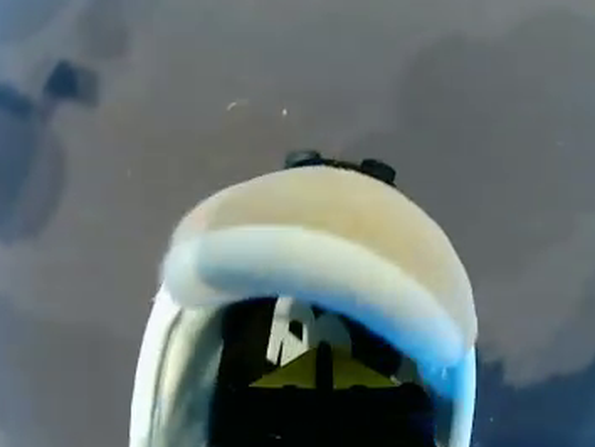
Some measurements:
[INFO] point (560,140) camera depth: 15.0 cm
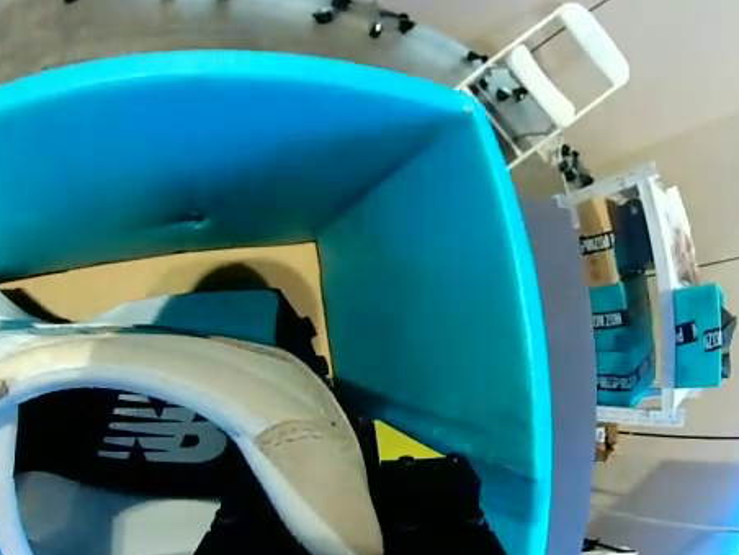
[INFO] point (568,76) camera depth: 139.3 cm
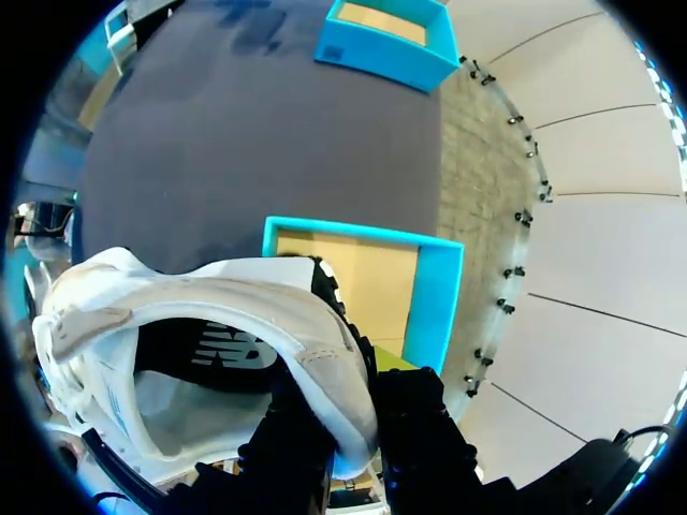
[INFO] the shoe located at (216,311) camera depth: 7.2 cm
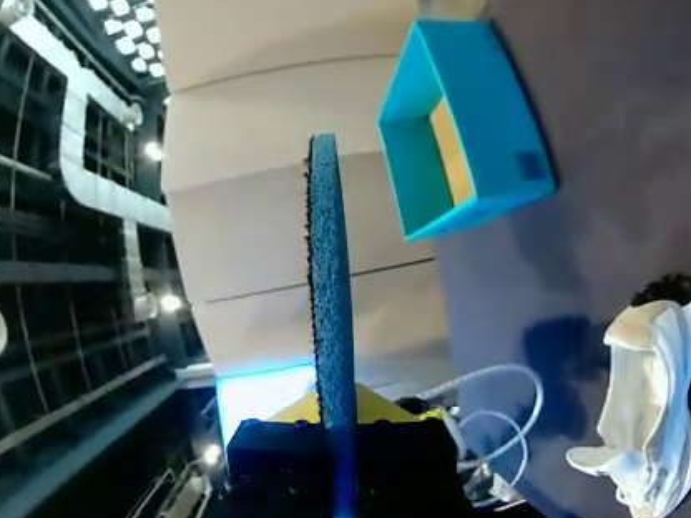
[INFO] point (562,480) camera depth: 45.5 cm
